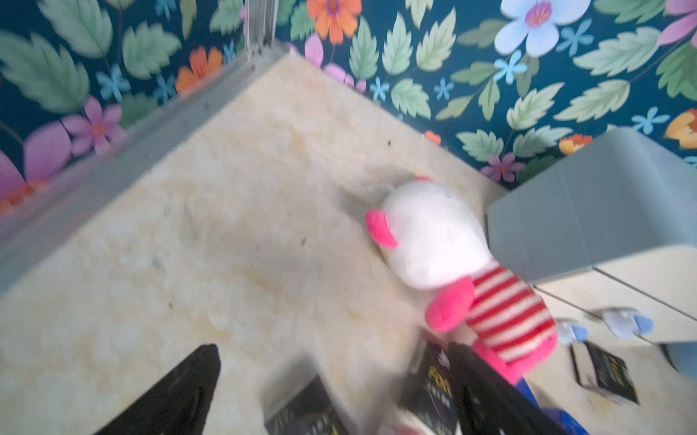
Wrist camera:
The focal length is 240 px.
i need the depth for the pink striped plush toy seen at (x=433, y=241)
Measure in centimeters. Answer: About 21.3 cm
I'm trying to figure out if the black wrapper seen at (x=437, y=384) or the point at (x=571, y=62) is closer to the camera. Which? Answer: The black wrapper seen at (x=437, y=384)
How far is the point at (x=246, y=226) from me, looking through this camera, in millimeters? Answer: About 246 mm
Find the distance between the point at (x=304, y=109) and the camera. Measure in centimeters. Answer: About 35.5 cm
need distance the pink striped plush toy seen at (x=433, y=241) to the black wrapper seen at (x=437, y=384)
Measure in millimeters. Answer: About 116 mm
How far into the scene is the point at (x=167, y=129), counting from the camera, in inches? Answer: About 11.0 in
